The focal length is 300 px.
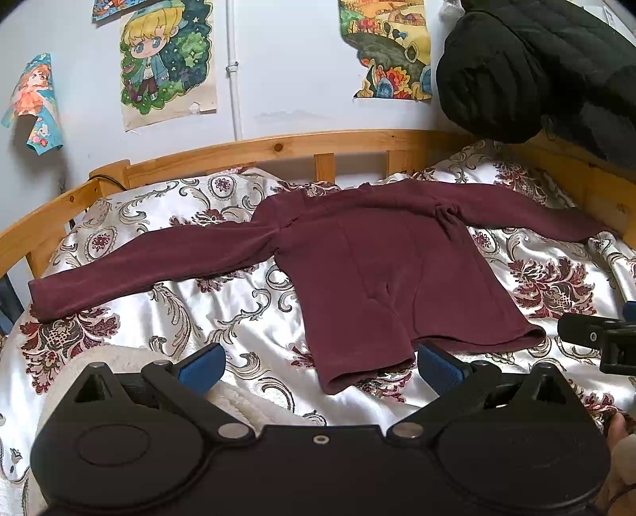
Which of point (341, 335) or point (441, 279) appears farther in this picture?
point (441, 279)

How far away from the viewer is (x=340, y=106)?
68.0 cm

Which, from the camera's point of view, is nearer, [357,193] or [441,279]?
[441,279]

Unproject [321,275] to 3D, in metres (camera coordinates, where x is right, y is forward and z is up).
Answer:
(0.000, 0.453, -0.002)

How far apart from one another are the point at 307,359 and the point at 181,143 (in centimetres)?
63.6

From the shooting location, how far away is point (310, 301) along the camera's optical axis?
16.19 inches

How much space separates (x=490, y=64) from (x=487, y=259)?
377mm

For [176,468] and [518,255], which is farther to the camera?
[518,255]

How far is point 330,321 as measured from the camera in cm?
37.4

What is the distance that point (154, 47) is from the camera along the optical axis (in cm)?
49.4

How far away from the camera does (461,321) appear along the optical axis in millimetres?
349

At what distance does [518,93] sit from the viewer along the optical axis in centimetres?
39.5

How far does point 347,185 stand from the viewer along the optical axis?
2.420 feet

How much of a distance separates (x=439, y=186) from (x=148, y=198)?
0.594 meters

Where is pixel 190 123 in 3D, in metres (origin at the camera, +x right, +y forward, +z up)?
(-0.328, 0.623, 0.379)

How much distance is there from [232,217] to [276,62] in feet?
1.384

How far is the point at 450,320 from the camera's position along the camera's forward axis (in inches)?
13.77

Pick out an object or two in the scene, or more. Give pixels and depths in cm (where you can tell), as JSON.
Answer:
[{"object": "wooden rail", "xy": [278, 149], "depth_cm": 64.7}, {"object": "fluffy cream blanket", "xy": [119, 357]}]
